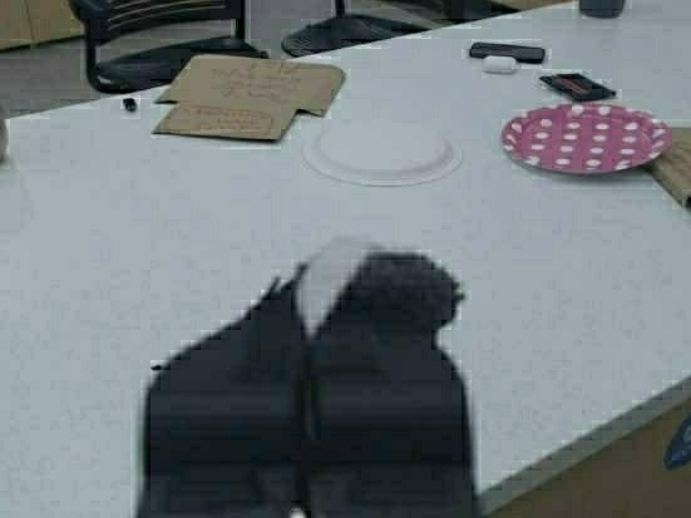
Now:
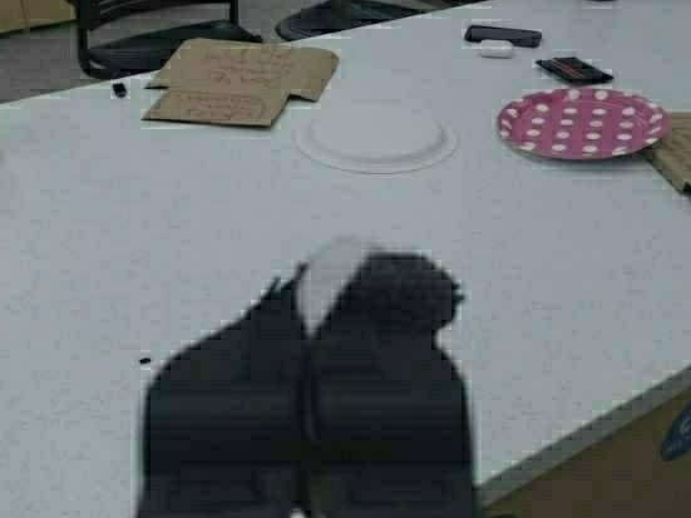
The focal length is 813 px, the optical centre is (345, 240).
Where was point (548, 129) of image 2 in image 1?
[552, 144]
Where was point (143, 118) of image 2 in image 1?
[153, 132]
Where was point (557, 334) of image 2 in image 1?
[560, 343]
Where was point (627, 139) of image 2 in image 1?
[630, 154]
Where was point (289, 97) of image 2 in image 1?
[297, 111]
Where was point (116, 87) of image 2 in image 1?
[126, 101]
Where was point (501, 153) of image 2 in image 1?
[505, 167]
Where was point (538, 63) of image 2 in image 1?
[542, 79]
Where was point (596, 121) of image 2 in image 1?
[599, 135]
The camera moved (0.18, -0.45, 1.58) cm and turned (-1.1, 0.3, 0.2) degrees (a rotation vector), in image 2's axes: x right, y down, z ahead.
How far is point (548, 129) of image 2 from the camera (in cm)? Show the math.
In image 1: (552, 144)
Lens distortion: small
Corrected for the turn = (552, 144) rotated by (1.1, -0.3, -0.2) degrees = (548, 128)
Shift in y = 128 - 129 = -1 px, too small to triangulate
Depth by eye: about 107.0 cm
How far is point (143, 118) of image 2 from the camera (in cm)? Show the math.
In image 1: (153, 132)
Lens distortion: small
Corrected for the turn = (153, 132) rotated by (1.1, -0.3, -0.2) degrees = (148, 117)
Shift in x = 148 - 143 = 5 px, too small to triangulate
Depth by eye: about 111.3 cm
